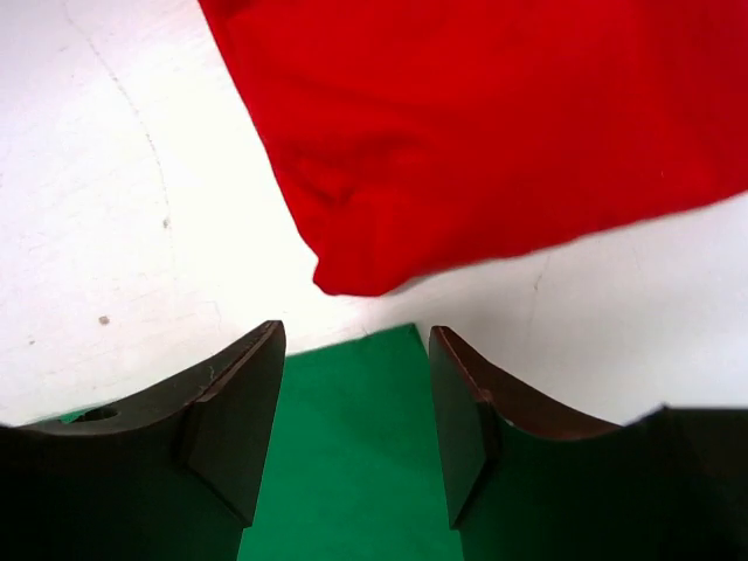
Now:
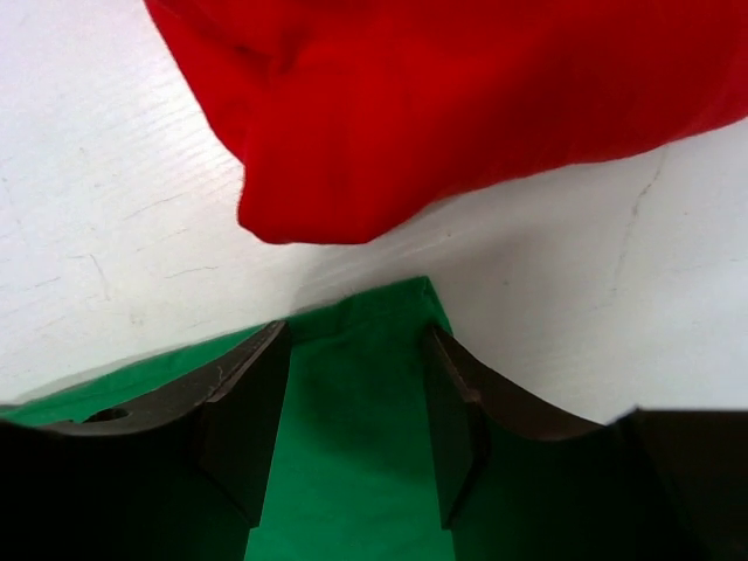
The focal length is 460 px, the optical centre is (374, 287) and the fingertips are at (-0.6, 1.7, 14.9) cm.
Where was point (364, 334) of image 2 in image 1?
[375, 359]
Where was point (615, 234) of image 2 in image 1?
[525, 300]
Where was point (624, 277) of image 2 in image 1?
[533, 327]
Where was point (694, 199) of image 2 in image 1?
[569, 281]
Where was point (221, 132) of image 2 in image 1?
[305, 235]
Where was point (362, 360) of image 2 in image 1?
[373, 377]
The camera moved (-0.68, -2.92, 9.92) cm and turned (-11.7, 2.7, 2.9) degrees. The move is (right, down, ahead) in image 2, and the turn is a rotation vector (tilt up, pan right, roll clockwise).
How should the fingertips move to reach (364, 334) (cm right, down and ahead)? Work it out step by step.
Match in image 1: (375, 359)
Lens distortion: small
With the camera's turn undone = (375, 359) rotated by (11.7, -2.7, -2.9) degrees = (355, 265)
Disparity in y = 265 - 334 = -69 px
Pixels from centre = 265 - 287 = -22 px
Depth = (focal length * move down - pixels from centre * move ahead) / disparity = (460 * (-2.92) - (-22) * 9.92) / (-69) = (-1343.2 - (-218.24)) / (-69) = -1124.96 / (-69) = 16.3 cm
Right of the camera = (x - centre x) * depth / focal length = (364 - 374) * 16.3 / 460 = -0.4 cm
Down from the camera = (y - centre y) * depth / focal length = (334 - 287) * 16.3 / 460 = 1.7 cm
Offset = (right, down, depth) - fingertips = (-0.4, 1.7, 16.3) - (-0.6, 1.7, 14.9) = (0.2, 0.0, 1.4) cm
Would closing now pinch that exact spot? maybe
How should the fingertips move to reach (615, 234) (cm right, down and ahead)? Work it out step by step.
Match in image 1: (525, 300)
Lens distortion: small
With the camera's turn undone = (525, 300) rotated by (11.7, -2.7, -2.9) degrees = (502, 199)
Disparity in x = 502 - 615 = -113 px
Pixels from centre = 502 - 374 = 128 px
Depth = (focal length * move right - pixels from centre * move ahead) / disparity = (460 * (-0.68) - 128 * 9.92) / (-113) = (-312.8 - 1269.76) / (-113) = -1582.56 / (-113) = 14.0 cm
Right of the camera = (x - centre x) * depth / focal length = (615 - 374) * 14.0 / 460 = 7.3 cm
Down from the camera = (y - centre y) * depth / focal length = (234 - 287) * 14.0 / 460 = -1.6 cm
Offset = (right, down, depth) - fingertips = (7.3, -1.6, 14.0) - (-0.6, 1.7, 14.9) = (7.9, -3.3, -0.9) cm
Would closing now pinch that exact spot? no
